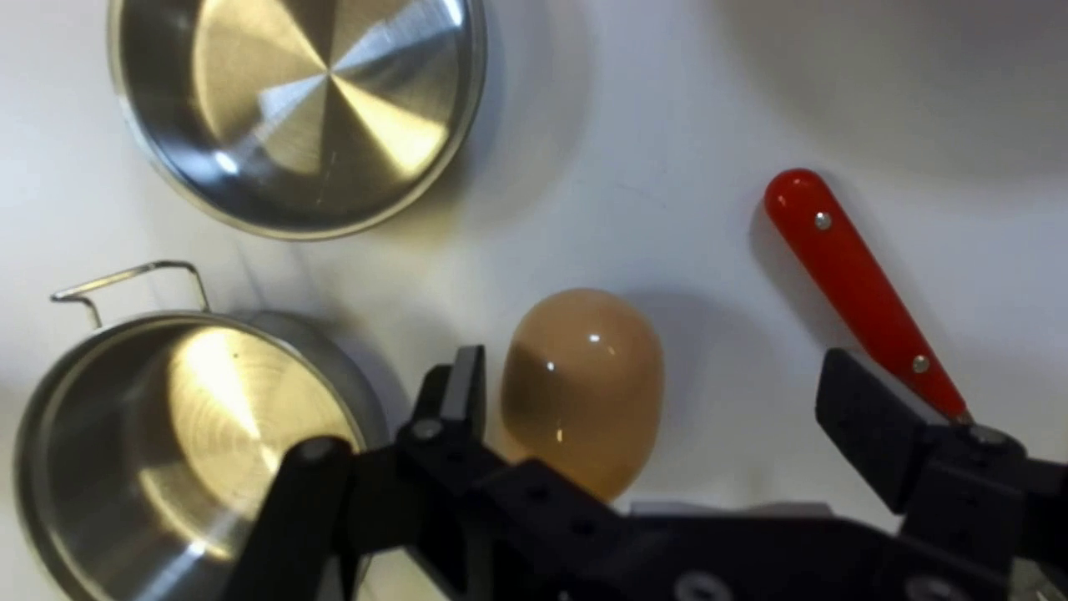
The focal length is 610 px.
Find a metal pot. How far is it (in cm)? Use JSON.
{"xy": [191, 450], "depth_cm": 21.0}
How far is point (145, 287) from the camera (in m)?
0.205
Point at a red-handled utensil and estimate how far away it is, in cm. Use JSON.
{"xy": [869, 292], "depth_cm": 17.0}
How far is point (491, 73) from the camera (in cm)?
18.7
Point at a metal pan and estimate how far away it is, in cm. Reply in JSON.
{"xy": [300, 108], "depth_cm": 18.8}
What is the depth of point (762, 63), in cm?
18.2
